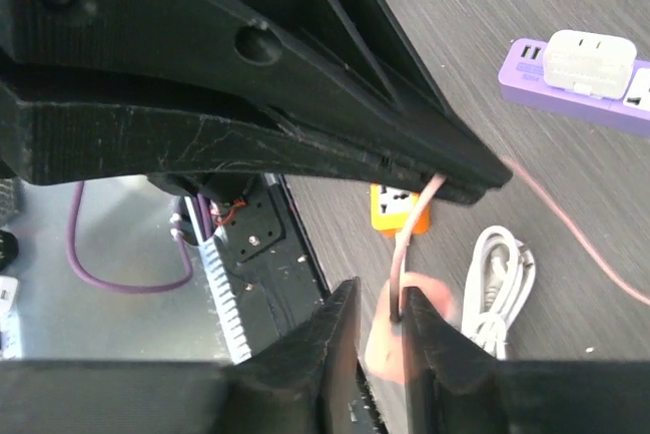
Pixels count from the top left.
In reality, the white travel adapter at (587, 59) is 7 cm wide.
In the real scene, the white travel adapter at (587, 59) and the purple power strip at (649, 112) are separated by 7 cm, point to point.
